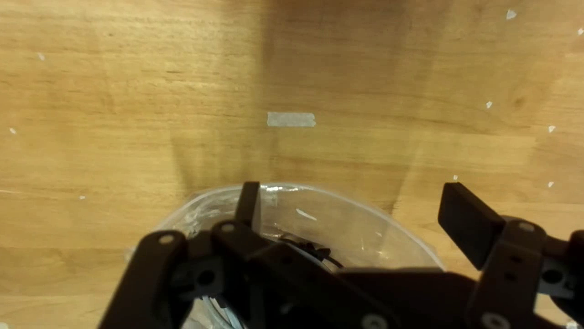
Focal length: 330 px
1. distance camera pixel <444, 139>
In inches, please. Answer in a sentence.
The camera sees pixel <444, 139> at a depth of 12.2 inches.
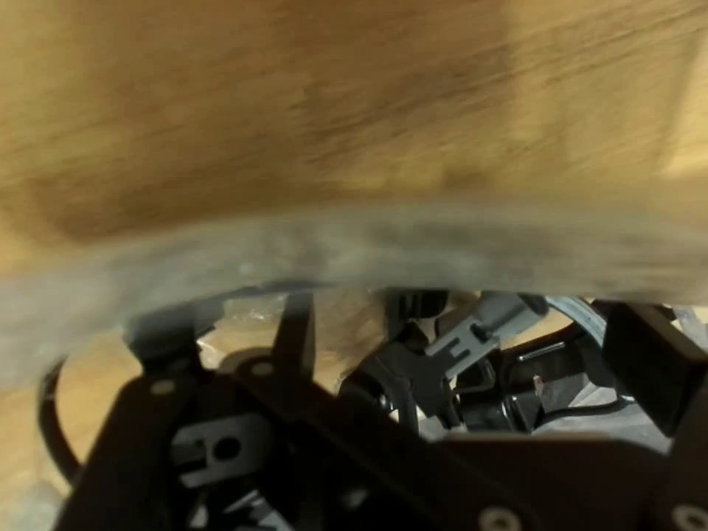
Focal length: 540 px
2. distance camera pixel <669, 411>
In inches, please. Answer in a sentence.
The camera sees pixel <669, 411> at a depth of 5.1 inches.
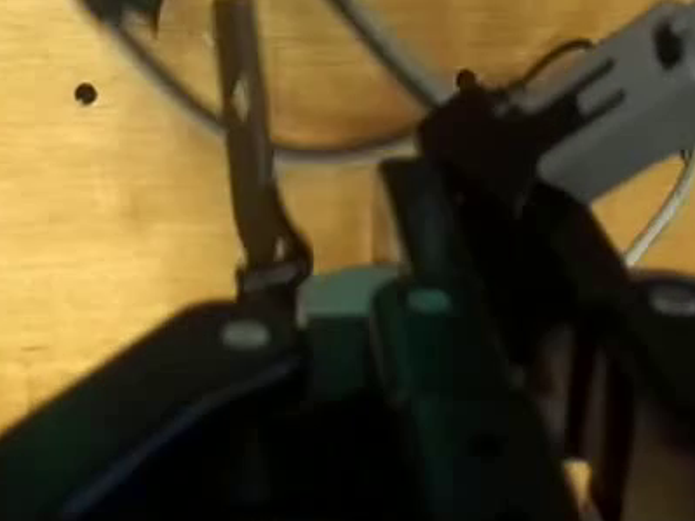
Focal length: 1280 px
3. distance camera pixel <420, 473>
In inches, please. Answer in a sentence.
The camera sees pixel <420, 473> at a depth of 3.8 inches.
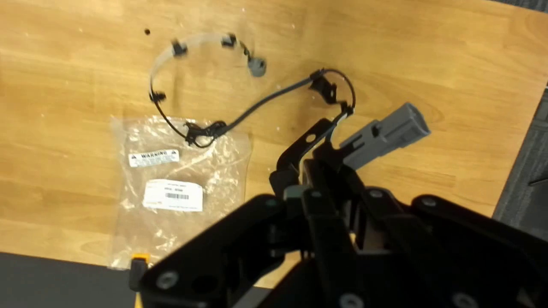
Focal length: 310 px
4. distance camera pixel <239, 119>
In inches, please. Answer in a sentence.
The camera sees pixel <239, 119> at a depth of 21.7 inches.
